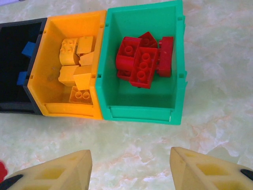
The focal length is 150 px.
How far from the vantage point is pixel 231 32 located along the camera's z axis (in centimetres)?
27.6

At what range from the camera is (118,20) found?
10.42 inches

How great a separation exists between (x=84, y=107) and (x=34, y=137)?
5.88 inches

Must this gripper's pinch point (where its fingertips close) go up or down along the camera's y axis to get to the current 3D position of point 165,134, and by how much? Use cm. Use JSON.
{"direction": "down", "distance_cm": 2.8}

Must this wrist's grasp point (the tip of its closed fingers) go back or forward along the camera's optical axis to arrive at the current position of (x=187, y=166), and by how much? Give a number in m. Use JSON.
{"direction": "back", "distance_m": 0.026}

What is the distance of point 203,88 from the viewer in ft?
0.85

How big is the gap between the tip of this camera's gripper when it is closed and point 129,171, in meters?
0.18

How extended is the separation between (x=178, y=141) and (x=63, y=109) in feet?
0.66

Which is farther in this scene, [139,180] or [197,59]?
[197,59]

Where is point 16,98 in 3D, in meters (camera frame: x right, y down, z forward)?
(-0.253, 0.008, 0.347)

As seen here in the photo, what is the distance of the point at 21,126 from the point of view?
0.33m

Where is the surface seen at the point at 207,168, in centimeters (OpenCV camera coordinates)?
(3.7, 3.4, 7.1)

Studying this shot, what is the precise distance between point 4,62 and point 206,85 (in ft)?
1.32

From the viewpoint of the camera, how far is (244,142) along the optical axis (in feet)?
0.73

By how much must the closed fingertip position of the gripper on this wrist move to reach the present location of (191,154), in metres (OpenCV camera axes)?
(0.031, -0.006, -0.014)

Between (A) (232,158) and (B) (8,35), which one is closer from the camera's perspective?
(A) (232,158)

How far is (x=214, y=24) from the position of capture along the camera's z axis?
0.29 m

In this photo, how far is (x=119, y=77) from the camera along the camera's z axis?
0.912 feet

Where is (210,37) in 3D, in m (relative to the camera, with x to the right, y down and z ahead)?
(0.154, -0.107, 0.282)

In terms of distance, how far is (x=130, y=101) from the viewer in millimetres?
280

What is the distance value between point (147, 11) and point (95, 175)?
0.931ft

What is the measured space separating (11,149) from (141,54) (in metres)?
0.32

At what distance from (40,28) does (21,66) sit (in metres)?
0.13

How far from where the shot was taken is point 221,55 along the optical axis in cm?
26.8

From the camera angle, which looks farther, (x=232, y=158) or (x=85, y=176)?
(x=232, y=158)

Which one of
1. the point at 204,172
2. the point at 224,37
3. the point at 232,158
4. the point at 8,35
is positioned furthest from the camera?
the point at 8,35

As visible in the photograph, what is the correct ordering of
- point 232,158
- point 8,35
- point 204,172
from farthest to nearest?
point 8,35 → point 232,158 → point 204,172
